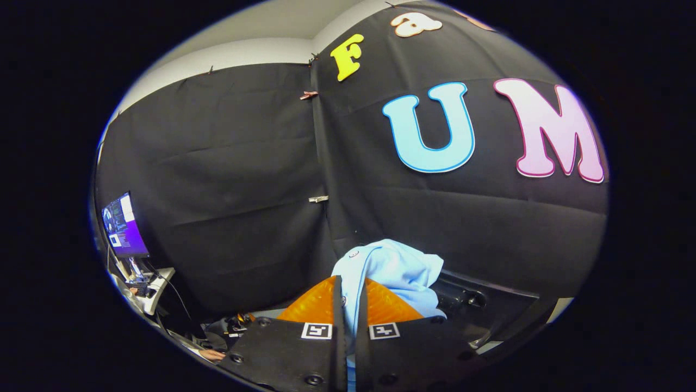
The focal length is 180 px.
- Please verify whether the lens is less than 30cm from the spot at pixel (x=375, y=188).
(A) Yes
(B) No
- (B)
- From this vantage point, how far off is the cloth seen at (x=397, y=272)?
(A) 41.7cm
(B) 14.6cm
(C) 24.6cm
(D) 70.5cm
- (B)
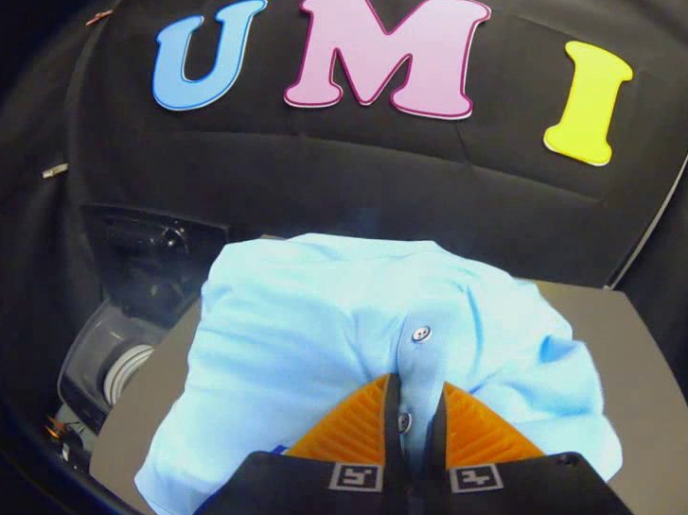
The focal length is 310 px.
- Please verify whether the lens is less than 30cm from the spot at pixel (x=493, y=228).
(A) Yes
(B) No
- (B)
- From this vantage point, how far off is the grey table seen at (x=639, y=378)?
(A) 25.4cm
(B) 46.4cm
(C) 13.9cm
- (C)
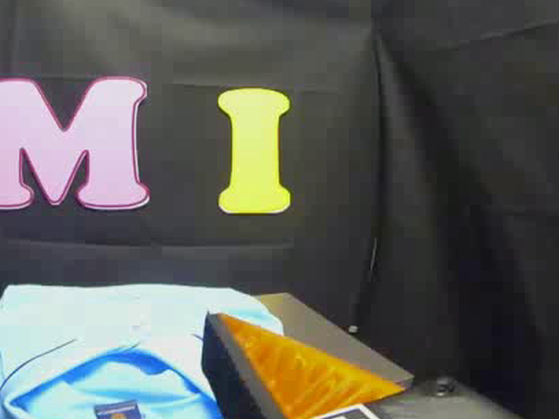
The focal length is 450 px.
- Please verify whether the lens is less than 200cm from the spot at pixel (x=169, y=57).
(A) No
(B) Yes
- (B)
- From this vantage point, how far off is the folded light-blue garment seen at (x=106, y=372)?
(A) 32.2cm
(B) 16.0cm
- (A)
